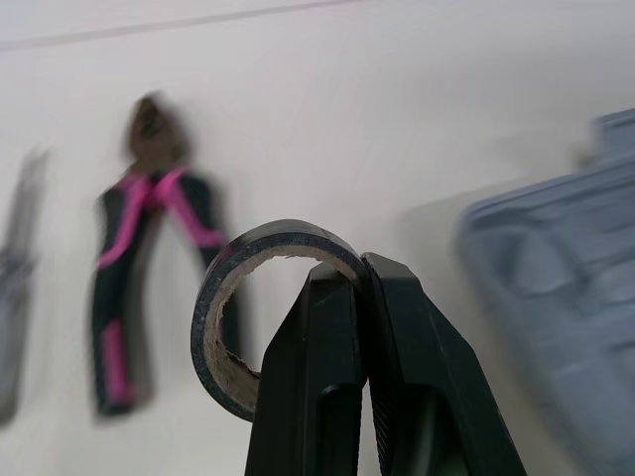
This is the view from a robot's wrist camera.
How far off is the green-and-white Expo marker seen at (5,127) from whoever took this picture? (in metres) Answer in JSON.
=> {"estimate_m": null}
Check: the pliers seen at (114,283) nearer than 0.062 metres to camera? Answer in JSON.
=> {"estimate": false}
